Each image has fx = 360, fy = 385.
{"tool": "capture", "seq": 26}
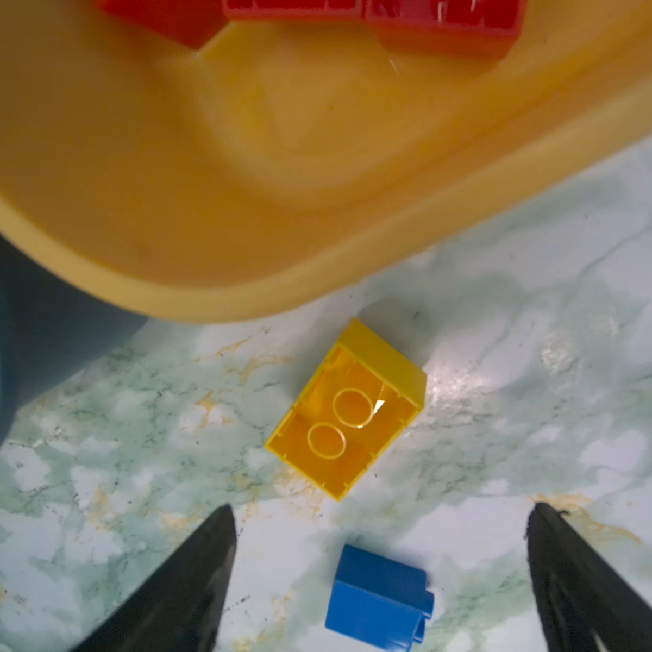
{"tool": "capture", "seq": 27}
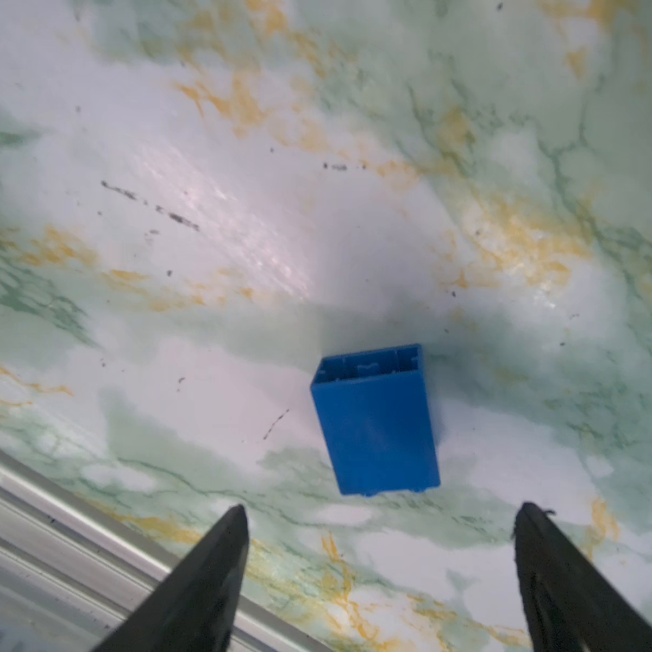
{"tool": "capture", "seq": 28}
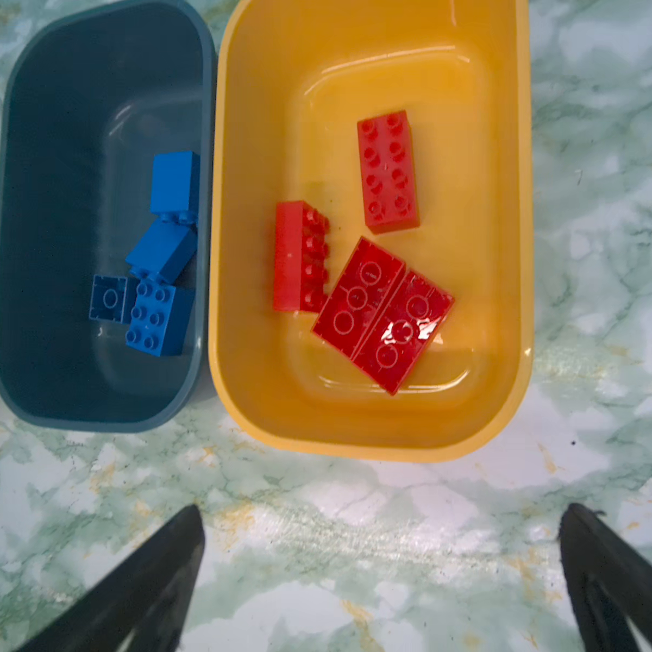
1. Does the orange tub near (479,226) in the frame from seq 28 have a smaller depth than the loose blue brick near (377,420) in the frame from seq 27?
No.
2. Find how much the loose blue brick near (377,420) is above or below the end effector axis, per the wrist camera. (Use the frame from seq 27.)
Up by 0.7 inches.
